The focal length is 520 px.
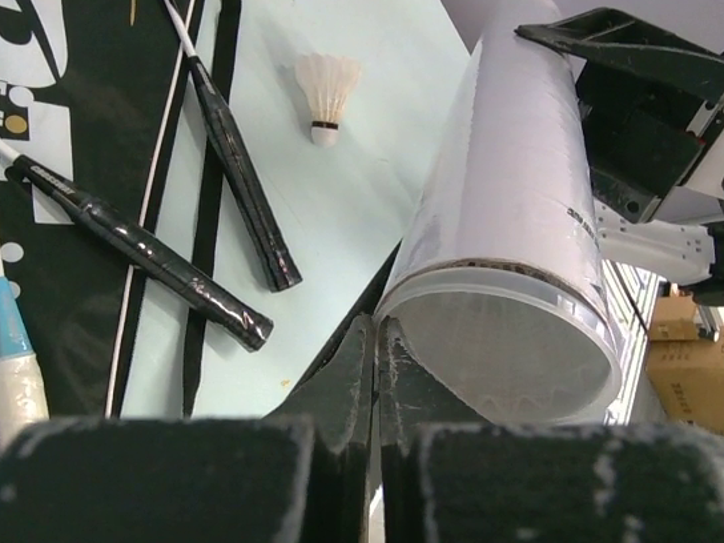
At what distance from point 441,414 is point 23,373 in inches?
12.08

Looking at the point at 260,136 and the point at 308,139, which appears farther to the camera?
the point at 308,139

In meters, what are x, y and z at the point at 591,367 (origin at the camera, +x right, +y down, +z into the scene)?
(0.059, 0.025, 0.130)

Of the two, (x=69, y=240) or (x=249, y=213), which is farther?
(x=249, y=213)

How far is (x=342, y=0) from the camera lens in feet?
1.920

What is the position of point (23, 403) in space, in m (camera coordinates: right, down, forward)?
(-0.192, 0.075, 0.302)

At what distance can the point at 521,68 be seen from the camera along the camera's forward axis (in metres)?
0.254

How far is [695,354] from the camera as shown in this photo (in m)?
3.281

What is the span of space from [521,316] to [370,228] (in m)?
0.436

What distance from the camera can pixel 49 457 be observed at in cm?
3.4

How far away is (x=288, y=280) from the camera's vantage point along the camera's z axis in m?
0.456

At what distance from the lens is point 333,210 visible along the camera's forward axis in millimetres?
533

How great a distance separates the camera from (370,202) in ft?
1.873

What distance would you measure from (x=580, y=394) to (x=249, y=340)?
312mm

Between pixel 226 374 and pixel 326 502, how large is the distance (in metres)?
0.399

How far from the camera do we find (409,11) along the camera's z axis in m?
0.669

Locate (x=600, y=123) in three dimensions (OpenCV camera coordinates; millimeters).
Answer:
(166, -103, 351)

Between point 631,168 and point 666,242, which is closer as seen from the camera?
point 631,168

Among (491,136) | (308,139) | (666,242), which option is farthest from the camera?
(666,242)

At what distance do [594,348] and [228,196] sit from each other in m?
0.380

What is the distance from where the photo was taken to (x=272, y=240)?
17.71 inches

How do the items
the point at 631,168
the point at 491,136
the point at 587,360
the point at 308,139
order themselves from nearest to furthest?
the point at 587,360, the point at 491,136, the point at 631,168, the point at 308,139

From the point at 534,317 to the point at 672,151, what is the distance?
0.824ft
